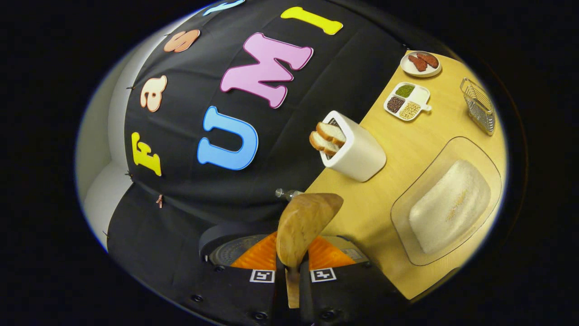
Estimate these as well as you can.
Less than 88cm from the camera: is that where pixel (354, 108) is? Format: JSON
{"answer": true}
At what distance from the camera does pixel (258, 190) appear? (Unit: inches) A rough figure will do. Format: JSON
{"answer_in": 33}
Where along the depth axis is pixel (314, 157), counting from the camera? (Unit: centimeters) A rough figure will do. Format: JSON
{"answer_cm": 77}
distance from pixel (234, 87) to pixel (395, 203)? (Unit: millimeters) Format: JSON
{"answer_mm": 804}
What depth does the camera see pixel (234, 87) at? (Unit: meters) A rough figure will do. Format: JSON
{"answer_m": 0.54}
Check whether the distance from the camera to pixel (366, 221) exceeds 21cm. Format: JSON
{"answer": true}
